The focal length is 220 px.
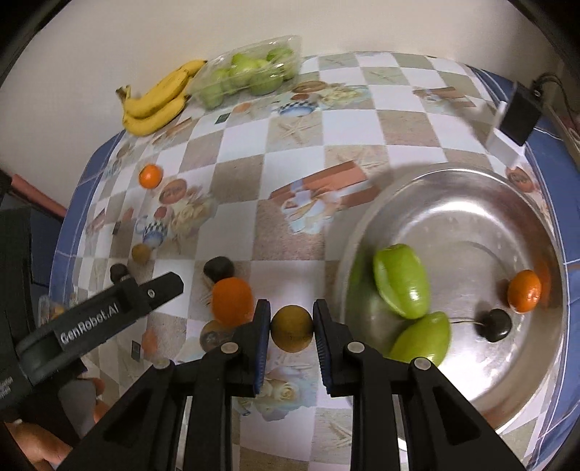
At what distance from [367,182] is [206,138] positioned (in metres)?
0.232

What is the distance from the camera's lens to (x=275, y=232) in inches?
7.95

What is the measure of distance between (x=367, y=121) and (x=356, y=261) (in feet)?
0.568

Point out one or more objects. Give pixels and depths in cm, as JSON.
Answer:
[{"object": "counter", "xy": [290, 137], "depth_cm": 23.2}, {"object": "metal bowl", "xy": [362, 232], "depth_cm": 14.8}, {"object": "brown fruit", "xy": [291, 328], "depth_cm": 10.8}]

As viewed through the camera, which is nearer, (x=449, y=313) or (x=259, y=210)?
(x=449, y=313)

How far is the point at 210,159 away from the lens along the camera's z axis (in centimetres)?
25.9

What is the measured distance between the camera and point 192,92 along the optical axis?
26.2cm

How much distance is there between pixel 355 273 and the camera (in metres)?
0.146

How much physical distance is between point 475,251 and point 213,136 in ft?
1.113

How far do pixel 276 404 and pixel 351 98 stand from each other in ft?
1.132

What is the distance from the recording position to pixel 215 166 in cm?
25.2

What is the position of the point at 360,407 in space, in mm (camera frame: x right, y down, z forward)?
(21, 46, 51)

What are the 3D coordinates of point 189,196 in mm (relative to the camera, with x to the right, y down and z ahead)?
(-123, -64, 249)

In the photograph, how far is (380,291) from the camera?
14.4 cm

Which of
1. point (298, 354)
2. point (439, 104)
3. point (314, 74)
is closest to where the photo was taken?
point (298, 354)

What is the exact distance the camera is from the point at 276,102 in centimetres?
26.2

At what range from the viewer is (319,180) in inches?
8.08

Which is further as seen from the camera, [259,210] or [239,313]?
[259,210]
